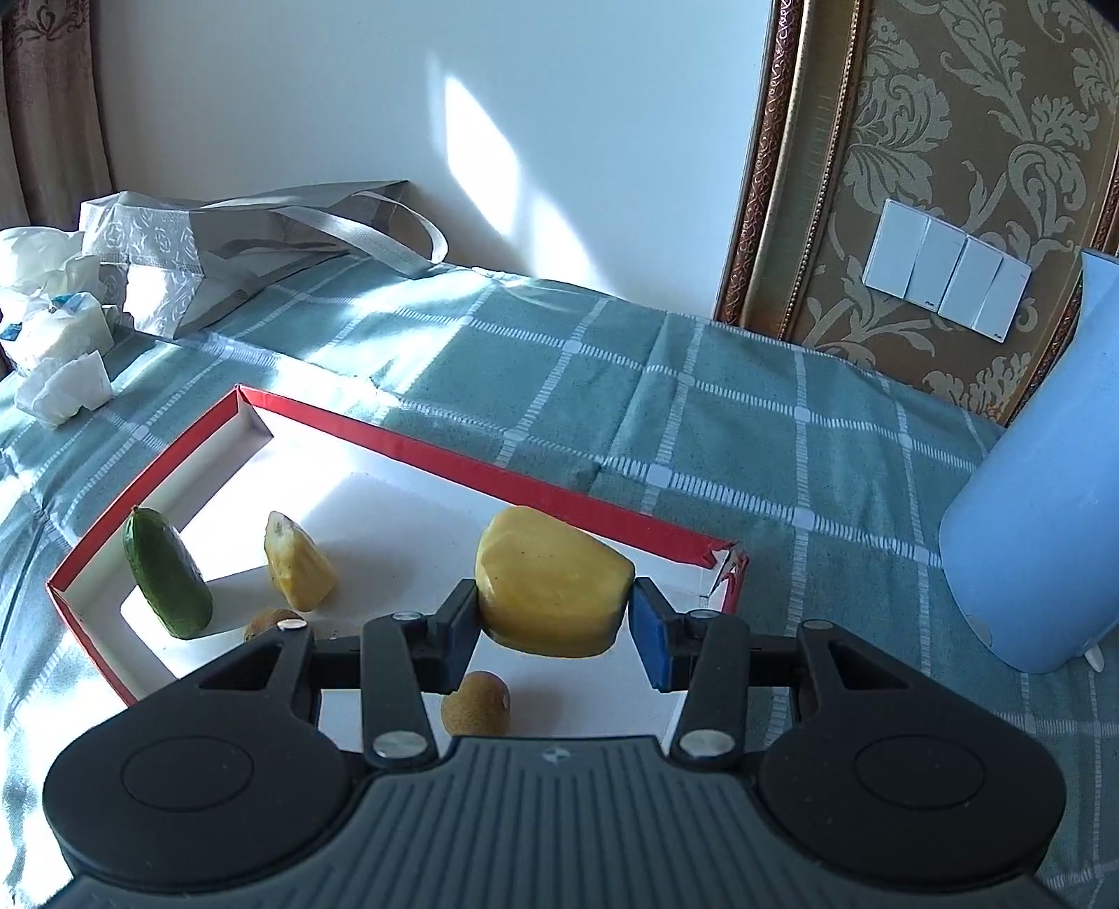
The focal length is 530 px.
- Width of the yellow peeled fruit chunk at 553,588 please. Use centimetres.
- 4.0 centimetres
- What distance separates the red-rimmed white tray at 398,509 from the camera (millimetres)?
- 270 millimetres
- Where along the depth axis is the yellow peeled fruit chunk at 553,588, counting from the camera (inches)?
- 5.1 inches
